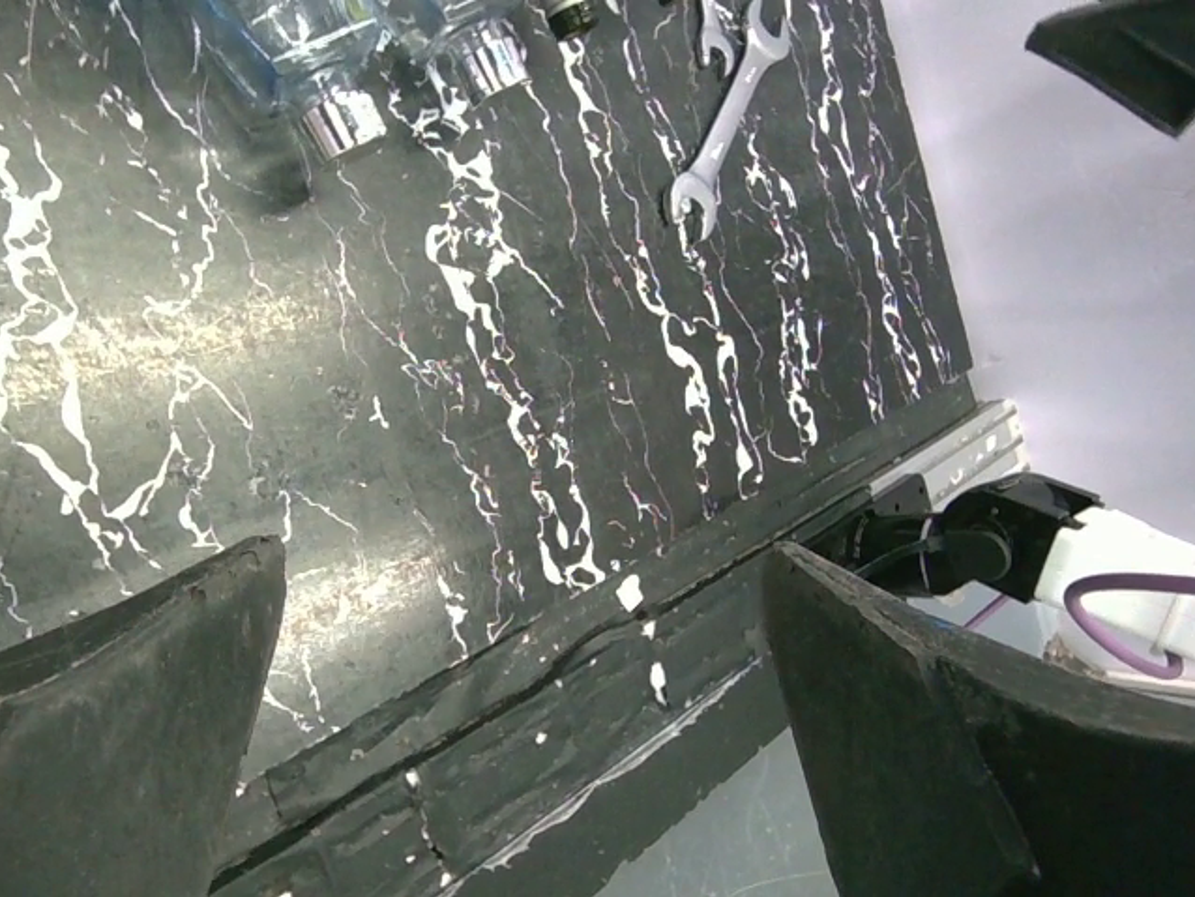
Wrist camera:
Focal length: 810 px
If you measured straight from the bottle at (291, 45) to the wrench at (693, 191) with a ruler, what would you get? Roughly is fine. 30 cm
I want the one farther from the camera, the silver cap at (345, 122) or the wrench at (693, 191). the wrench
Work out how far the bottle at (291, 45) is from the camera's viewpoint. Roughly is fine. 31 cm
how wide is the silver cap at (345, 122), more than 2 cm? yep
